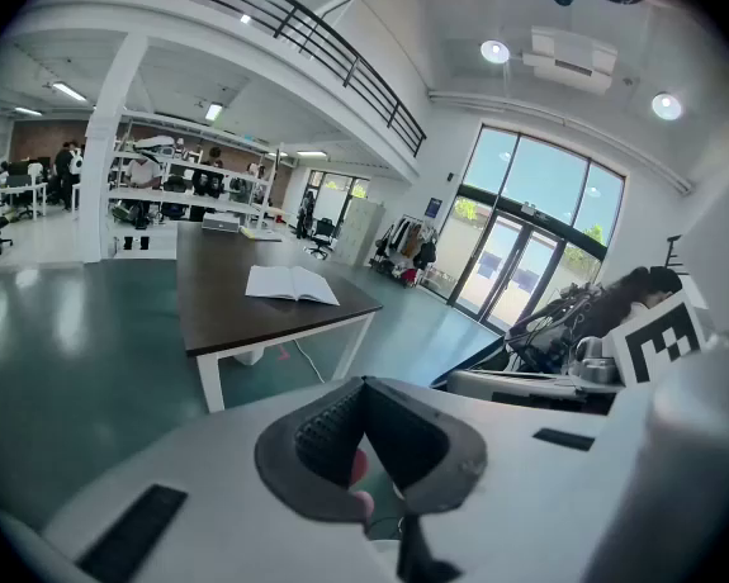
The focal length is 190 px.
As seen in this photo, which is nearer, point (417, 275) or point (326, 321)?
point (326, 321)

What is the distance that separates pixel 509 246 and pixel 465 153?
2409mm

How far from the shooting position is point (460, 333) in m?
3.19

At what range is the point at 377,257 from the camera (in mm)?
4969

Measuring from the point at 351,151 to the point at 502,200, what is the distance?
3881mm

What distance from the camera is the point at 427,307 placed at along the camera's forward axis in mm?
3816

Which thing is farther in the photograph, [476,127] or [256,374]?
[476,127]

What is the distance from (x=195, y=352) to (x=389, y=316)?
8.727 ft

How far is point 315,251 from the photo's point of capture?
4.98 meters

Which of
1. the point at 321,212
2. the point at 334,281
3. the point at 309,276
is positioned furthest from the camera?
the point at 321,212

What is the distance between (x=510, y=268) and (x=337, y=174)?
5681 mm

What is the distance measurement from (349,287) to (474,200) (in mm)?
4464

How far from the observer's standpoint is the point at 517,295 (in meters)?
3.63

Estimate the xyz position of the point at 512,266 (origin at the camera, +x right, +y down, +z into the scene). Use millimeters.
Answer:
(3294, -532, 3642)

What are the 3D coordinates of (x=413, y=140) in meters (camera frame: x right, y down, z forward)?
(1.246, -3.735, 3.906)

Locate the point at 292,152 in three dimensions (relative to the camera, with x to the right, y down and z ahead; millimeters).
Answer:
(-2075, -4032, 4588)

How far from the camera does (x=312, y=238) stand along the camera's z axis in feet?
16.23

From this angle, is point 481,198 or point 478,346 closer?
point 478,346

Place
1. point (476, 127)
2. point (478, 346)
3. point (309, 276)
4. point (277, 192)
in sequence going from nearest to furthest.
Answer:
point (309, 276) < point (478, 346) < point (476, 127) < point (277, 192)

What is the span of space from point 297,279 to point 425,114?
5729 mm

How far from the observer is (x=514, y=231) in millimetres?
3547

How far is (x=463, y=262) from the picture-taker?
13.867 ft

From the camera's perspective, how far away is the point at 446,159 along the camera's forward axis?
390.7 cm
